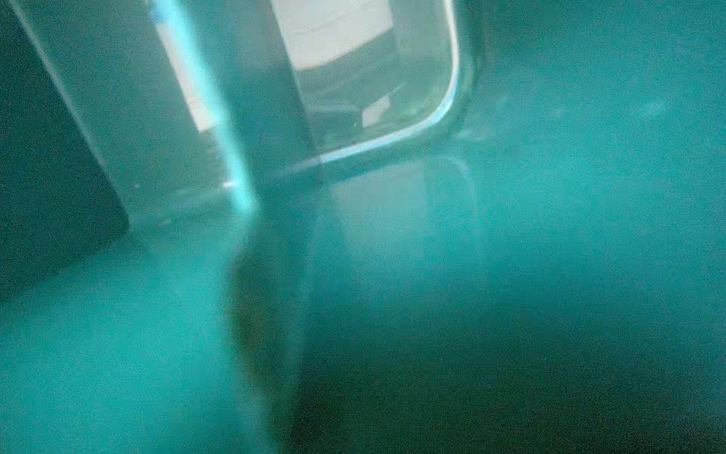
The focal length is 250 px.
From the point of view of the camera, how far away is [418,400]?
0.078 meters

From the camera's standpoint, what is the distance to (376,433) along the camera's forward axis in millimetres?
57

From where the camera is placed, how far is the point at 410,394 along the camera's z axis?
7.9 centimetres

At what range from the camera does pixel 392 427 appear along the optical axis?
5.7 centimetres

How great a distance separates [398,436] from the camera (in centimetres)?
5.6

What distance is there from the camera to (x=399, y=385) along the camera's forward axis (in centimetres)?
8.0

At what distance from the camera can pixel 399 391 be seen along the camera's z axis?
0.259 feet
